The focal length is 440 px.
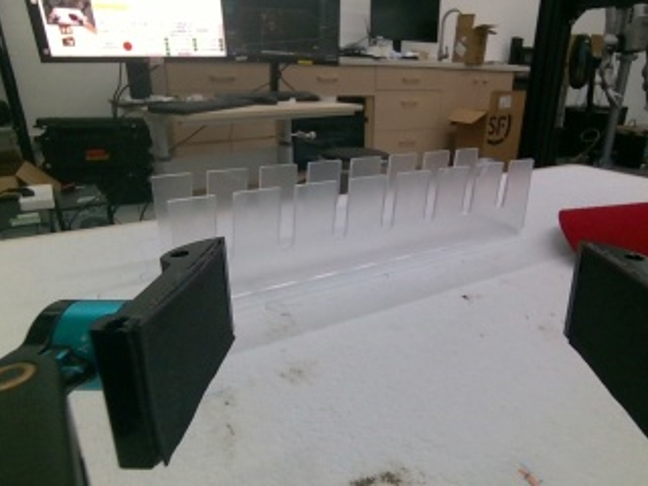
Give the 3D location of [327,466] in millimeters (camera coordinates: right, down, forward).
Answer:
(1, 83, 162)

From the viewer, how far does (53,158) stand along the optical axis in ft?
8.272

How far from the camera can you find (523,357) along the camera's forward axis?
0.720ft

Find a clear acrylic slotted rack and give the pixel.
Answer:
[353,213]

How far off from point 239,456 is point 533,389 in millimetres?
133

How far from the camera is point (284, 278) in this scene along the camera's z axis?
0.952ft

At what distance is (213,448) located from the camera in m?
0.172

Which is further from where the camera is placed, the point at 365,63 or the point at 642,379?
the point at 365,63

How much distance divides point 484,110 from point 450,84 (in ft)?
1.024

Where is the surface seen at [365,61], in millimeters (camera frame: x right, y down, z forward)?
(271, -1166, 2810)

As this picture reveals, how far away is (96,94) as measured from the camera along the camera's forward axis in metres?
2.823

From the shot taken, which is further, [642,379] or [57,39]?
[57,39]

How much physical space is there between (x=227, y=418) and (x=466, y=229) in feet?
0.810

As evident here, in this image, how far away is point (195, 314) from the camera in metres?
0.086

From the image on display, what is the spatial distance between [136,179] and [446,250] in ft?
8.440

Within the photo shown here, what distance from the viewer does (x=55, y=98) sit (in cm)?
275.6

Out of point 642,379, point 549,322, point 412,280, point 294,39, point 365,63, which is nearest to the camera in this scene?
point 642,379

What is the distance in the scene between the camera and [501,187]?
1.183 ft
